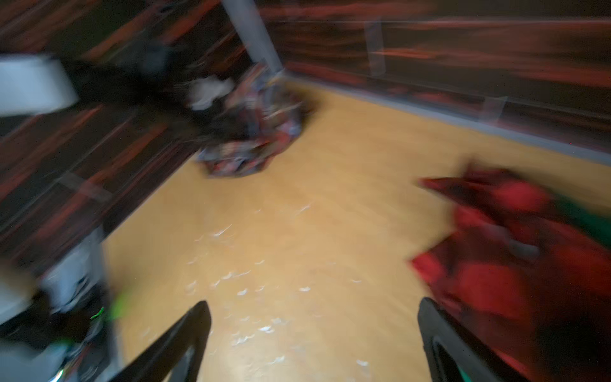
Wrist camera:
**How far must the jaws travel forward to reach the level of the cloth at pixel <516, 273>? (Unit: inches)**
2.7

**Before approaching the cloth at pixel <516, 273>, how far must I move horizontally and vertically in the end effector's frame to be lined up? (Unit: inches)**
right: 7.1 / down: 2.2

